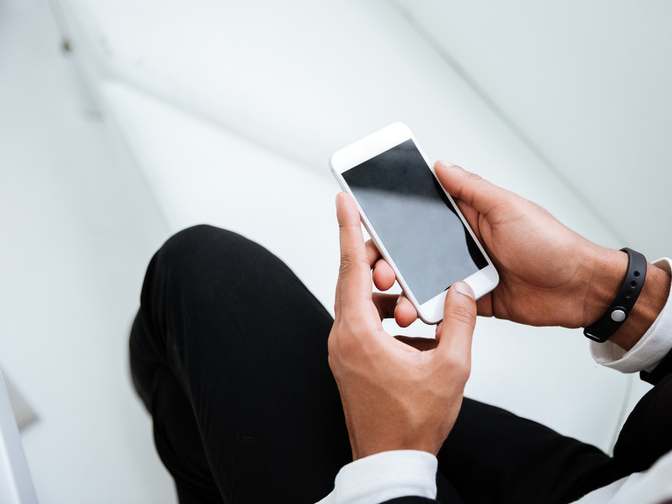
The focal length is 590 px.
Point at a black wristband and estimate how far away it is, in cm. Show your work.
Position in the image: (621, 299)
Opposite edges: (598, 341), (644, 256)
Span in pixels = sqrt((644 - 598)^2 + (341 - 256)^2) = 97 px
Physical span: about 6.7 cm
Distance from the camera = focal length * physical span / span in pixels = 590 * 6.7 / 97 = 40.8 cm
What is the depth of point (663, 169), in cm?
47.1
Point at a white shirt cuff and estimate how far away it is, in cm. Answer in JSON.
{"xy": [656, 330], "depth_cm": 38.4}
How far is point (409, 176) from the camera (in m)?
0.437
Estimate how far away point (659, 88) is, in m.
0.446
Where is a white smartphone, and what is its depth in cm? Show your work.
Position in the image: (412, 219)
Opposite edges: (362, 138), (476, 297)
Span in pixels = sqrt((476 - 362)^2 + (297 - 138)^2) = 196 px
Physical span: about 14.3 cm
Distance from the camera = focal length * physical span / span in pixels = 590 * 14.3 / 196 = 43.0 cm
